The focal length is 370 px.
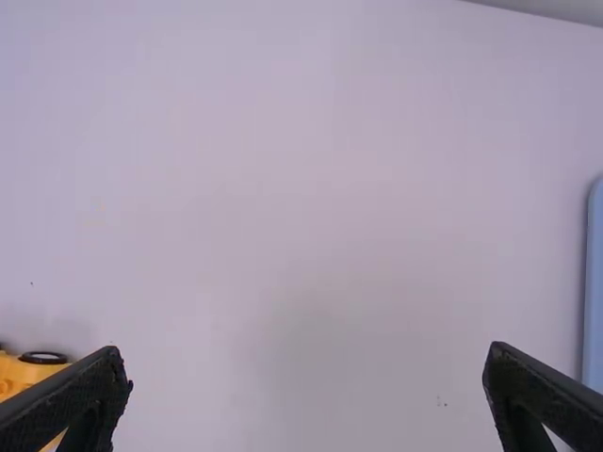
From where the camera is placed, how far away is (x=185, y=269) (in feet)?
0.903

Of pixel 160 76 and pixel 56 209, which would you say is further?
pixel 160 76

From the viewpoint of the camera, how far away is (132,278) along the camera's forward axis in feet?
0.894

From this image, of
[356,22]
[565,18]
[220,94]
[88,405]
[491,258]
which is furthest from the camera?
[565,18]

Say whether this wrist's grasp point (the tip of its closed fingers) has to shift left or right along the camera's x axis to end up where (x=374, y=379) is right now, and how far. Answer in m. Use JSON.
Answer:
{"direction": "right", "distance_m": 0.051}

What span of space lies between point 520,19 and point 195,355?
0.403m

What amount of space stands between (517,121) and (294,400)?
0.952 feet

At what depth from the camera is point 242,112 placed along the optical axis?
30.4cm

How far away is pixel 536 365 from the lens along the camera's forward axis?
7.7 centimetres

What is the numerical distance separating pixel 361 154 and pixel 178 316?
188 mm

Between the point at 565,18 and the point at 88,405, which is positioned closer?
the point at 88,405

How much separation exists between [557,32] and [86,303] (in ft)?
1.510

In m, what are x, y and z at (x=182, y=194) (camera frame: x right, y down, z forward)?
(-0.094, -0.028, 0.287)

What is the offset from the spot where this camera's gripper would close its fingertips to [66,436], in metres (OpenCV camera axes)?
(-0.053, 0.011, -0.013)

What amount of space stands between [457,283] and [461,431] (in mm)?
104

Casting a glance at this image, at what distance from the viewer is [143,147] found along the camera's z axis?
0.966ft

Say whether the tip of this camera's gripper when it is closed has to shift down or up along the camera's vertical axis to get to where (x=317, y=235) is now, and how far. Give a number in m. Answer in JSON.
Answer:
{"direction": "up", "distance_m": 0.031}

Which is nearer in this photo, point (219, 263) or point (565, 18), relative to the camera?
point (219, 263)

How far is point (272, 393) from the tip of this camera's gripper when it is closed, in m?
0.185

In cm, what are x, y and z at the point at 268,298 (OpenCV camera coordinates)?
(-2.6, 5.1, 27.3)

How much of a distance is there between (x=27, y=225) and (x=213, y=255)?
14.4cm

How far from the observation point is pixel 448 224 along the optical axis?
0.291 metres

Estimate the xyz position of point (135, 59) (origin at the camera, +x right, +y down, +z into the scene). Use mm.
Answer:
(-142, -145, 311)

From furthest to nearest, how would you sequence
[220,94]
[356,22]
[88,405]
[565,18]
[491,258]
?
[565,18] → [356,22] → [220,94] → [491,258] → [88,405]

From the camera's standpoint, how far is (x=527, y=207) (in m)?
0.296

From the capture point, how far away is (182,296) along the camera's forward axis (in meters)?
0.271

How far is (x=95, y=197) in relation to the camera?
28.4 cm
